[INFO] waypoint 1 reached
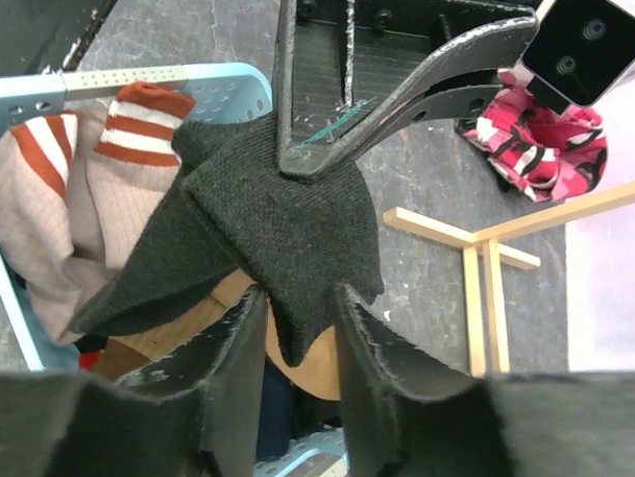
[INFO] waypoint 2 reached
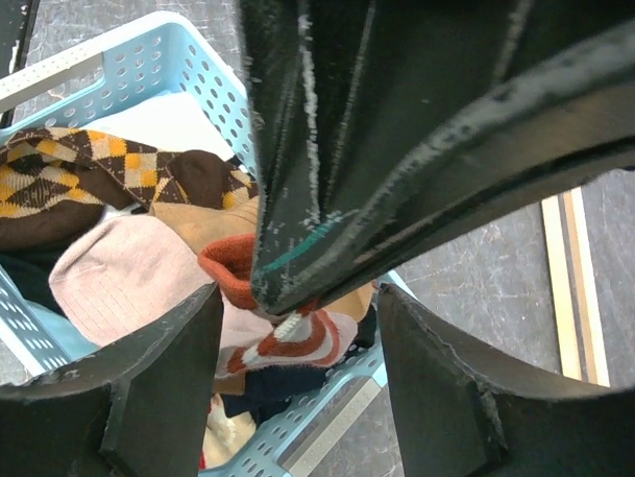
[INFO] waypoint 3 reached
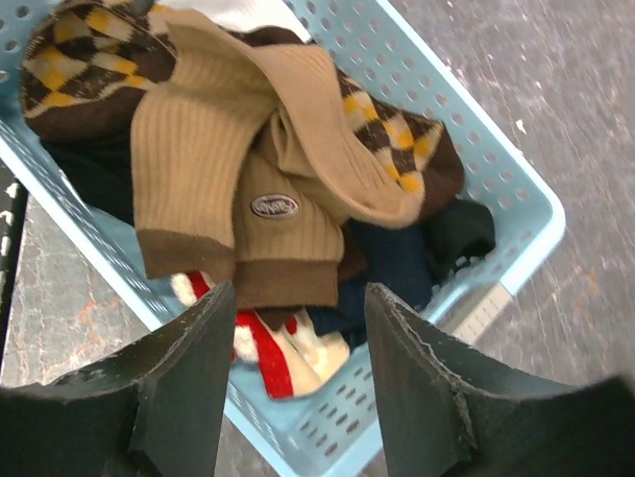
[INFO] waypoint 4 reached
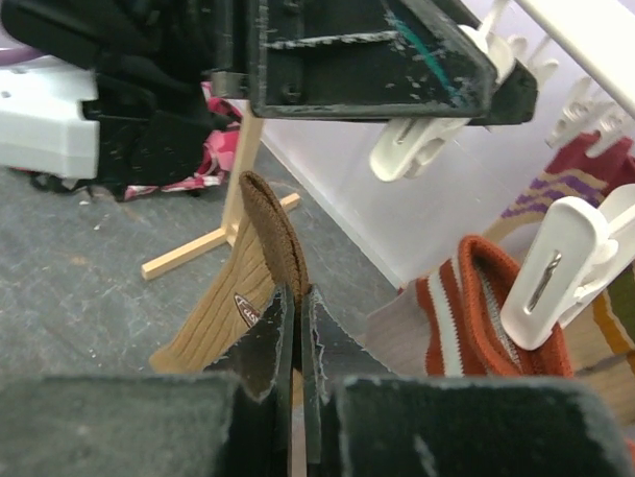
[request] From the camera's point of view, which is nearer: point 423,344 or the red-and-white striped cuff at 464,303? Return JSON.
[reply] {"result": "red-and-white striped cuff at 464,303"}
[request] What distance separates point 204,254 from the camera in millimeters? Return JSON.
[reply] {"result_mm": 642}
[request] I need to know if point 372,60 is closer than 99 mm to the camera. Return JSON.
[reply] {"result": false}
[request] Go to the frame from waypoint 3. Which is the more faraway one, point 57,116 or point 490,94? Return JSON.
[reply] {"result": "point 490,94"}
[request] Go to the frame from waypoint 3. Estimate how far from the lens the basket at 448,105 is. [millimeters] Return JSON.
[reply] {"result_mm": 268}
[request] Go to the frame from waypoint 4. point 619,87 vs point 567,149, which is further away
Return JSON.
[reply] {"result": "point 567,149"}
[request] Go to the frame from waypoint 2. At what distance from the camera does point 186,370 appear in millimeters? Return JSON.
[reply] {"result_mm": 107}
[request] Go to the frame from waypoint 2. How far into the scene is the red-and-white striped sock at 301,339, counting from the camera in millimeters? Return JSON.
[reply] {"result_mm": 120}
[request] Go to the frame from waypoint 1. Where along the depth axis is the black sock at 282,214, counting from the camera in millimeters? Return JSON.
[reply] {"result_mm": 140}
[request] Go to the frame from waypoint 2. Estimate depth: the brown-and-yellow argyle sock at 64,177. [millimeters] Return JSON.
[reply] {"result_mm": 317}
